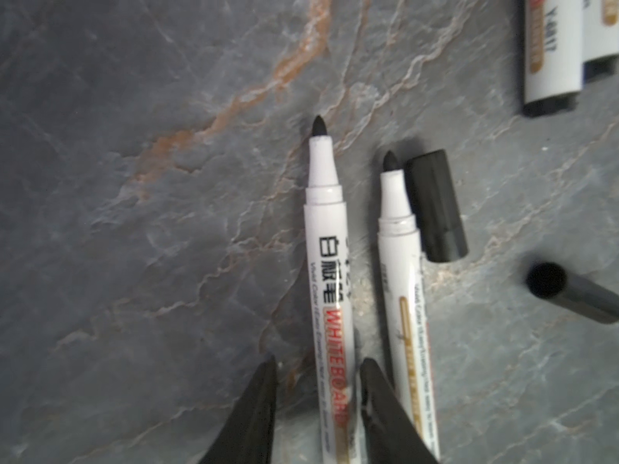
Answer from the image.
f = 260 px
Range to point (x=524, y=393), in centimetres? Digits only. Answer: 11.6
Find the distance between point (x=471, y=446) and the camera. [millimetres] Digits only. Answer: 117
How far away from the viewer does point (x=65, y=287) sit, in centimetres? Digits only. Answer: 8.6
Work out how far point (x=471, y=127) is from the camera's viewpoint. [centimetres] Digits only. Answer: 9.3
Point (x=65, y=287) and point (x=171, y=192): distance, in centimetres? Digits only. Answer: 4.5
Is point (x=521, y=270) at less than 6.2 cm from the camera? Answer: nope
